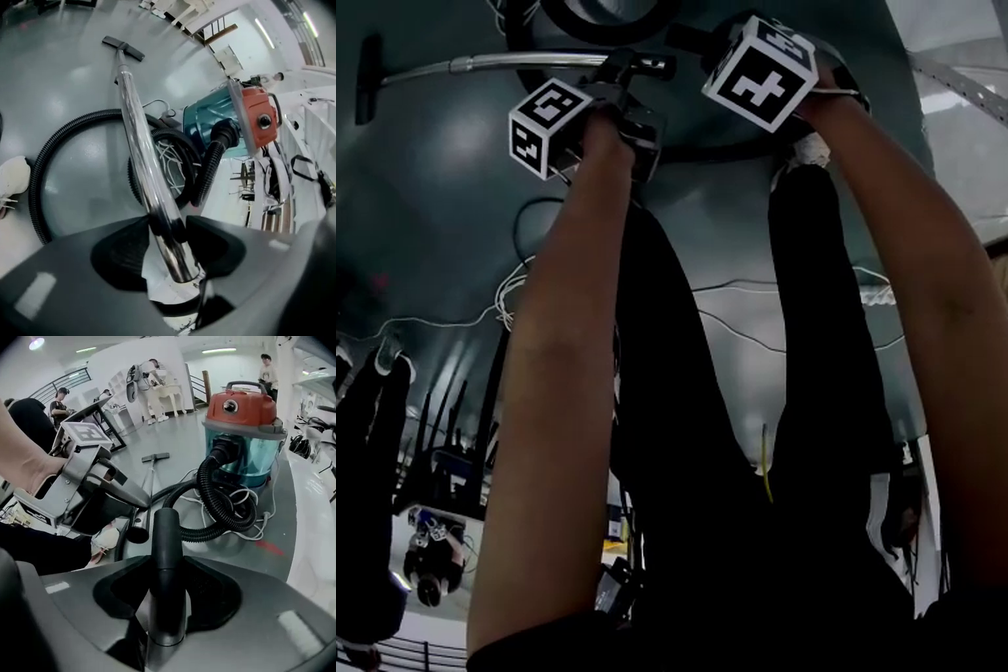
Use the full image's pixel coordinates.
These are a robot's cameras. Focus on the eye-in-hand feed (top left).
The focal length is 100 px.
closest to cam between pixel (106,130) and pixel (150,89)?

pixel (106,130)

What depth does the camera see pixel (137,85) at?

approximately 38.2 centimeters

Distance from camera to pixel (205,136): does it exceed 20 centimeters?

yes

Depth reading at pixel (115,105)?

approximately 31.8 centimeters

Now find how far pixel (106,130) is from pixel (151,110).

approximately 23.4 centimeters

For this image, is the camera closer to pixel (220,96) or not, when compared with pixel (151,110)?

yes

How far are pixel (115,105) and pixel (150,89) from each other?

approximately 22.8 centimeters

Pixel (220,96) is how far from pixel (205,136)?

approximately 15.0 centimeters

